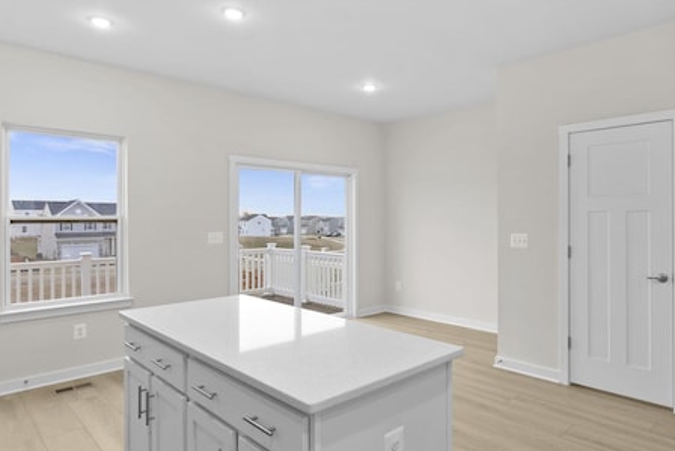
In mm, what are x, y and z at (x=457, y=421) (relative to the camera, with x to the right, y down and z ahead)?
(808, 1298, 2969)

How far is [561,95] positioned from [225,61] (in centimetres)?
287

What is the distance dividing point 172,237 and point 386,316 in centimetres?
308

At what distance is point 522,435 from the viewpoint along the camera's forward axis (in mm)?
2748

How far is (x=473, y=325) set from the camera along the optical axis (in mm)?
5348

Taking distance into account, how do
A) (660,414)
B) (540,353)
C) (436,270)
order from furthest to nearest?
(436,270) > (540,353) > (660,414)

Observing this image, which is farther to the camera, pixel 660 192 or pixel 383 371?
pixel 660 192

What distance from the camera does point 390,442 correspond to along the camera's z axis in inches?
54.7

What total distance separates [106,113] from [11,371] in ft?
7.14

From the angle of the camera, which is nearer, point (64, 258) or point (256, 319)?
point (256, 319)

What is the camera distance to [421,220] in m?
5.94

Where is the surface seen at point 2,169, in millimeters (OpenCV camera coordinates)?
(-2568, -441, 3631)

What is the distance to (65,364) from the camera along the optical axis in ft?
12.8

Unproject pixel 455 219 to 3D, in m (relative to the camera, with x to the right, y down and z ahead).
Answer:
(1.51, -0.08, 5.52)

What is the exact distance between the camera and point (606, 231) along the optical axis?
10.6ft

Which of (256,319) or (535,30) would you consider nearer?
(256,319)

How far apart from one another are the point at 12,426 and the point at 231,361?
2459mm

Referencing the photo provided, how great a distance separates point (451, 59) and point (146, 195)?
119 inches

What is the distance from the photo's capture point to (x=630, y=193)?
10.2 ft

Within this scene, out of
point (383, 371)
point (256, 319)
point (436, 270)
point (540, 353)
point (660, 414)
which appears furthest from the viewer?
point (436, 270)

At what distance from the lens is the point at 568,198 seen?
343 centimetres

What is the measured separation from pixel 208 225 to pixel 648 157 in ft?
12.9

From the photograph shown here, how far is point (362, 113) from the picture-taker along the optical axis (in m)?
5.80
